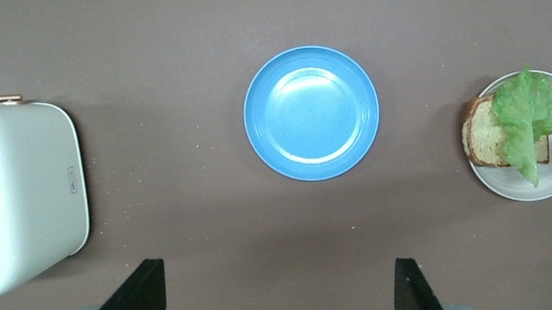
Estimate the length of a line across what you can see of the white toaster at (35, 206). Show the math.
Physical span ≈ 22.8 cm
Opposite edges: (35, 102), (35, 275)
Span in pixels = 275 - 102 = 173 px
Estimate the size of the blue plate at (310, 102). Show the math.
Physical span ≈ 19.9 cm
Opposite edges: (311, 46), (311, 180)
Span in pixels = 180 - 46 = 134 px
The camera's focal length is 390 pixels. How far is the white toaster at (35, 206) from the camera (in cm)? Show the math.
Depth = focal length × physical span / span in pixels = 390 × 22.8 / 173 = 51.4 cm
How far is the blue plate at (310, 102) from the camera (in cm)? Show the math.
Depth = focal length × physical span / span in pixels = 390 × 19.9 / 134 = 57.9 cm
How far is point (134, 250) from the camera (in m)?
0.599
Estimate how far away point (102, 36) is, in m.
0.586
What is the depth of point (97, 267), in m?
0.598
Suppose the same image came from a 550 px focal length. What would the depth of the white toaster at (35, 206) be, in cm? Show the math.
Depth = focal length × physical span / span in pixels = 550 × 22.8 / 173 = 72.5 cm
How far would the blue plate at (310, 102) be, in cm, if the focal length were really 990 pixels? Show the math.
Depth = focal length × physical span / span in pixels = 990 × 19.9 / 134 = 147.0 cm
